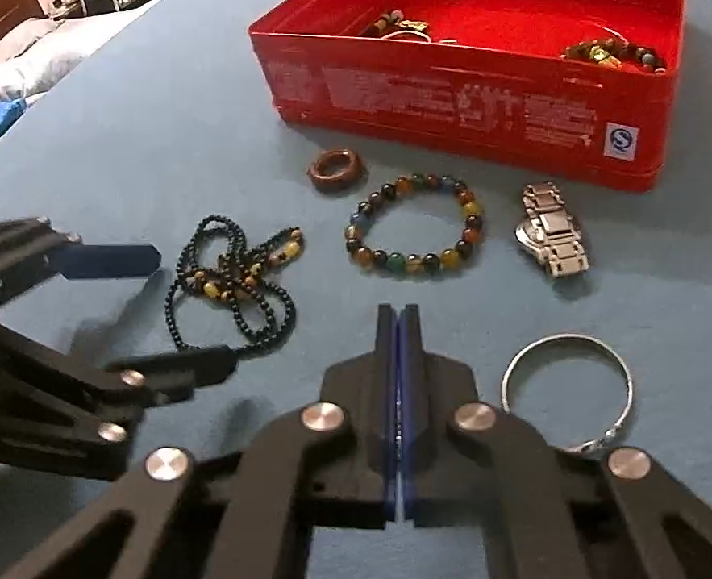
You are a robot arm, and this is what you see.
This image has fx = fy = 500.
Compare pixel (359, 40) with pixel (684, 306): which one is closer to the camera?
pixel (684, 306)
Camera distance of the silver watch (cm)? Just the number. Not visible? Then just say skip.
19.7
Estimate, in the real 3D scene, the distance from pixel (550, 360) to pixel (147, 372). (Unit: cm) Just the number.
14.9
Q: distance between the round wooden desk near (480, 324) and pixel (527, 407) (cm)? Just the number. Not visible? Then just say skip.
skip
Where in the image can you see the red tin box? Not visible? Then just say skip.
(476, 108)
